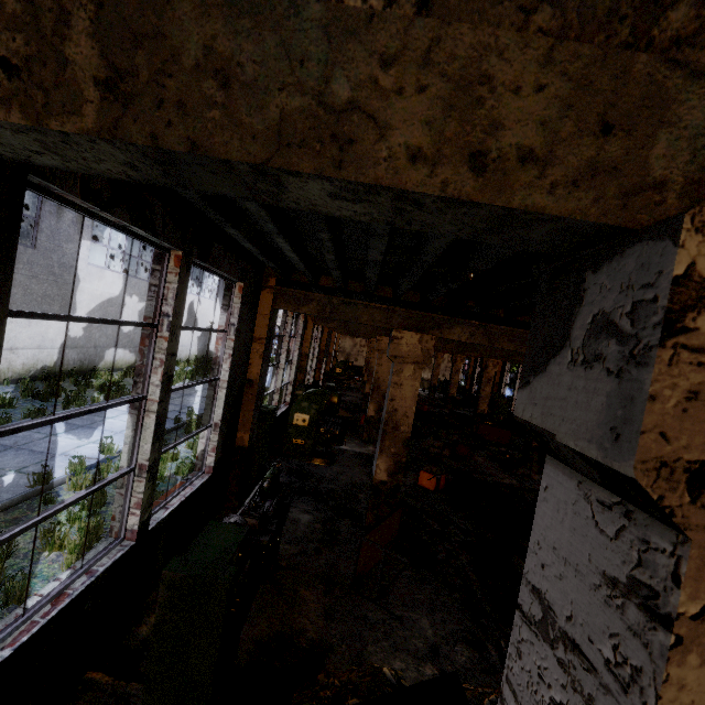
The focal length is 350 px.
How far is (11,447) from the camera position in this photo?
25.8 ft

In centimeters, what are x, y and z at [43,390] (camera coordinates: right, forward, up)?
(-1105, 1261, -136)

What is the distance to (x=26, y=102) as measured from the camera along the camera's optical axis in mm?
827

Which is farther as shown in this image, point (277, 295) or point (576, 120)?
point (277, 295)

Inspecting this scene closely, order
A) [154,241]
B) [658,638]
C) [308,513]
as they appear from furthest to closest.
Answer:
[308,513] > [154,241] > [658,638]

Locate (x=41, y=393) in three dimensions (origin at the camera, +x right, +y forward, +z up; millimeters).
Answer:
(-9945, 11266, -1320)

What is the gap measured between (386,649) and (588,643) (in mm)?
4355

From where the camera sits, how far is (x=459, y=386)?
2898 cm

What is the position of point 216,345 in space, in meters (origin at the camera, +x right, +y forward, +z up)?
(-2.21, 5.73, 0.12)

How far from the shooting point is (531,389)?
1.15m

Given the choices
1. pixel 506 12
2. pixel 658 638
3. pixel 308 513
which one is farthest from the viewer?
pixel 308 513

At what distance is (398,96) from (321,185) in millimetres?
257

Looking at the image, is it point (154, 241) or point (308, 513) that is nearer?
point (154, 241)

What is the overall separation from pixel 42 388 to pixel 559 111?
55.7ft

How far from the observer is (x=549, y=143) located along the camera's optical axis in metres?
0.77

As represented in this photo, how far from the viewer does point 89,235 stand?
14.9 meters

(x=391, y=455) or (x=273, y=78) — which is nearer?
(x=273, y=78)

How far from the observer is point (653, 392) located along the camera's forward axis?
2.27 feet

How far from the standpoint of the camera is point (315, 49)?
29.2 inches

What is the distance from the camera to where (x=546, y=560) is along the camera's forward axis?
114 cm

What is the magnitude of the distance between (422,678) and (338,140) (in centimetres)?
524

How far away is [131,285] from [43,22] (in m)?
20.5

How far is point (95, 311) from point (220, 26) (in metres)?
19.0
